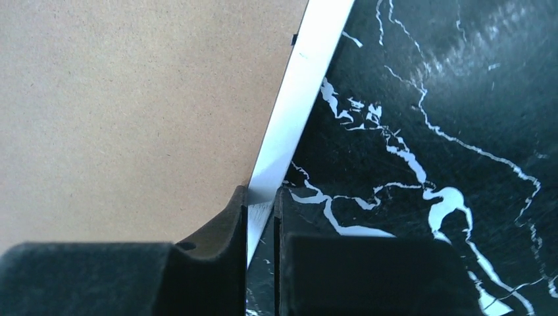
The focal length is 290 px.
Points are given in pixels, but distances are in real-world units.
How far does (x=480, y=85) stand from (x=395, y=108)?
33 mm

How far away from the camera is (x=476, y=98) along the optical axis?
0.382 ft

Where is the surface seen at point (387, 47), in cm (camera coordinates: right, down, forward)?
(4.4, -4.6, 11.6)

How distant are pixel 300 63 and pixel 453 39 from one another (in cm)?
6.0

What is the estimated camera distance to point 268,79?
0.122 metres

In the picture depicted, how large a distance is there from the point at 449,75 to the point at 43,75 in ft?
0.652

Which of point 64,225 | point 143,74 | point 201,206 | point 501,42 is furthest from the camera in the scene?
point 64,225

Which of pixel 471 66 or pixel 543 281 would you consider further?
pixel 543 281

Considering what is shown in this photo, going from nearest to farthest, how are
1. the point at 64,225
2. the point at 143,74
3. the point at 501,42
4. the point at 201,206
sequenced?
1. the point at 501,42
2. the point at 143,74
3. the point at 201,206
4. the point at 64,225

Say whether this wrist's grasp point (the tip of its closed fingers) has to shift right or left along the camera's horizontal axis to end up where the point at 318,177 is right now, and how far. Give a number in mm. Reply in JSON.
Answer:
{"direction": "right", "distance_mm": 28}

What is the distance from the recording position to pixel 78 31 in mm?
134

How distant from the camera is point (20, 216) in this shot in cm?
21.6

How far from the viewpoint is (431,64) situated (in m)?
0.115

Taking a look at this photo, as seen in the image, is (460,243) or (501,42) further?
(460,243)

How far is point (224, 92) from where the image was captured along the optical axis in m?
0.130

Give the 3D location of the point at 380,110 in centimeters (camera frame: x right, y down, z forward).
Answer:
(4.5, -2.3, 12.8)

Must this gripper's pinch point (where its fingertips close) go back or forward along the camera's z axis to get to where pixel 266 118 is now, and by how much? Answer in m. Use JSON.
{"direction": "back", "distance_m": 0.019}

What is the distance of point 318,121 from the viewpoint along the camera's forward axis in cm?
13.7

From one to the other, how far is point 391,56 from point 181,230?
0.152 metres

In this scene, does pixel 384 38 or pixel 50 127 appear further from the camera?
pixel 50 127

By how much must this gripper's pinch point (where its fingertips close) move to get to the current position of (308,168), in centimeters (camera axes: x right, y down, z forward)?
(2.3, -1.3, 0.0)

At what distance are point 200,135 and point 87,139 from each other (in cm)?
7.4

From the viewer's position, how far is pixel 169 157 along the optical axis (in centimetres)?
15.5

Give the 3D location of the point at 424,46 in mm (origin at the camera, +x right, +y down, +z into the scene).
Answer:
(58, -46, 113)

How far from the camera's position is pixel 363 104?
128mm

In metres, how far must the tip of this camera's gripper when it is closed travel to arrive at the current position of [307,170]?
0.026
